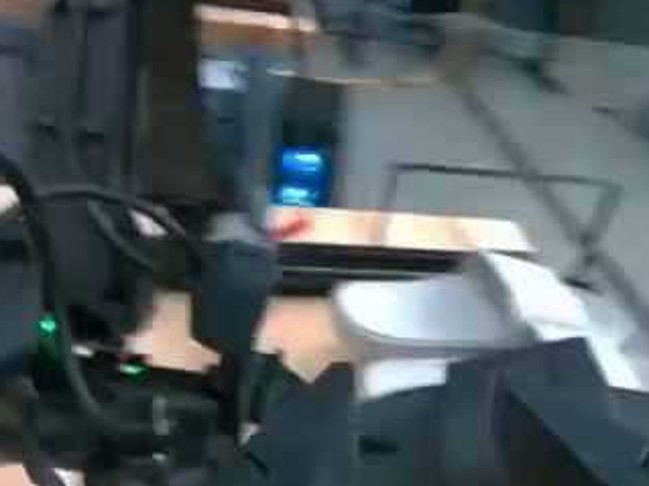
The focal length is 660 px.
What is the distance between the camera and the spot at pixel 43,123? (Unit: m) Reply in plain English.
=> The spot at pixel 43,123 has a depth from the camera of 0.347 metres.
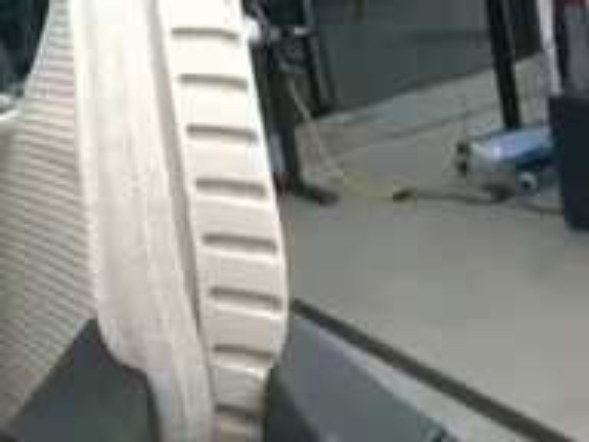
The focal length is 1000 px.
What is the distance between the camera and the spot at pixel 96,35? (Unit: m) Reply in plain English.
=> The spot at pixel 96,35 has a depth from the camera of 0.105 metres.
